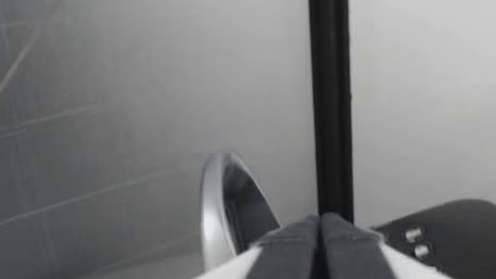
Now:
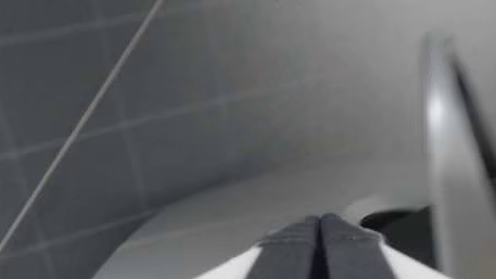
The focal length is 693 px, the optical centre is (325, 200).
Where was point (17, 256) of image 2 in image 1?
out of view
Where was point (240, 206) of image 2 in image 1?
out of view
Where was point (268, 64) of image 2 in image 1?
[87, 173]
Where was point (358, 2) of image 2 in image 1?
[170, 114]
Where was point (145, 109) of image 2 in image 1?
out of view
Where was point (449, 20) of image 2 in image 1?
[257, 124]
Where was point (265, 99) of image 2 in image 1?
[86, 205]
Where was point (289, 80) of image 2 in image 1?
[109, 187]
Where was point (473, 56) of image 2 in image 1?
[282, 154]
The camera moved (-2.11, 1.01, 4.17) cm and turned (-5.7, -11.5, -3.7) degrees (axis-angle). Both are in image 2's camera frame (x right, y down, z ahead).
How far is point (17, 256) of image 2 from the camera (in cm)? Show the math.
Same point in image 1: out of view, so can't triangulate
Depth ≈ 33.0 cm
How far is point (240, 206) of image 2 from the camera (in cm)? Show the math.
Same point in image 1: out of view, so can't triangulate
Depth ≈ 35.0 cm
